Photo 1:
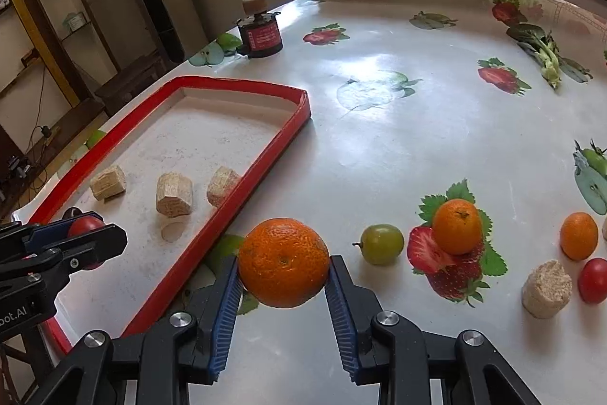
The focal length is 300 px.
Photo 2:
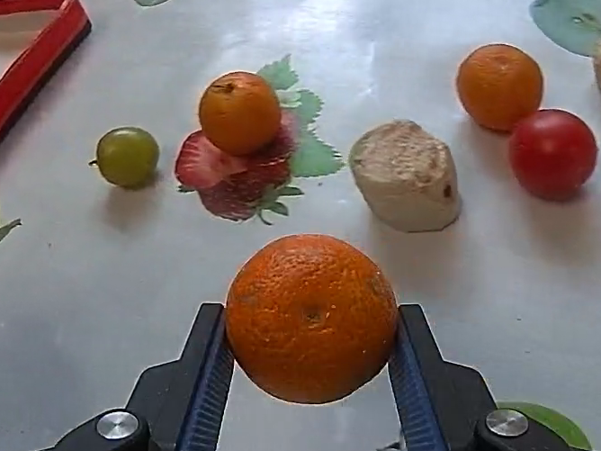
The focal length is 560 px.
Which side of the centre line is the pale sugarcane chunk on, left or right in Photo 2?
Right
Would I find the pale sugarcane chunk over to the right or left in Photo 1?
Left
